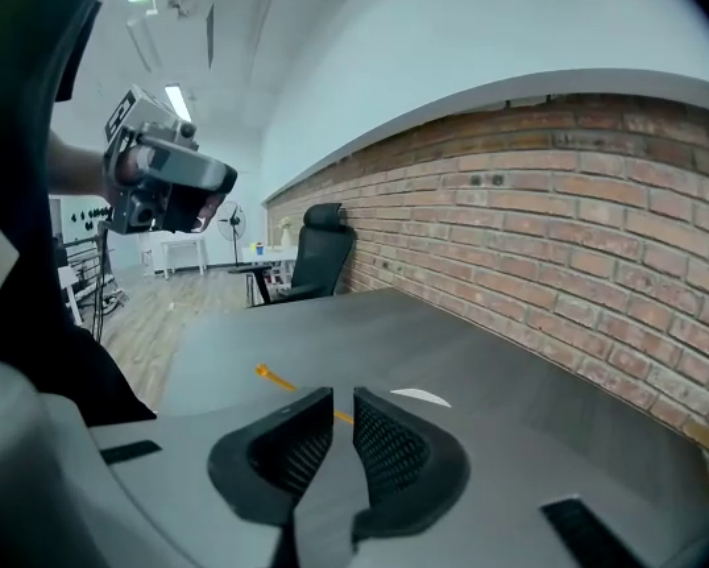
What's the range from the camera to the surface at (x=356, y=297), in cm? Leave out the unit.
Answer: 76.1
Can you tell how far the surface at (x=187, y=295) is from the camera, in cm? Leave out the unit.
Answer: 249.2
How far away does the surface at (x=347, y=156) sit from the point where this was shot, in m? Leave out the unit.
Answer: 1.118
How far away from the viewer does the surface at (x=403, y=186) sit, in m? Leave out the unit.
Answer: 0.788
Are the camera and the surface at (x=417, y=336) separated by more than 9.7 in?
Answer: Yes.
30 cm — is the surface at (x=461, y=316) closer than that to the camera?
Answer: No.
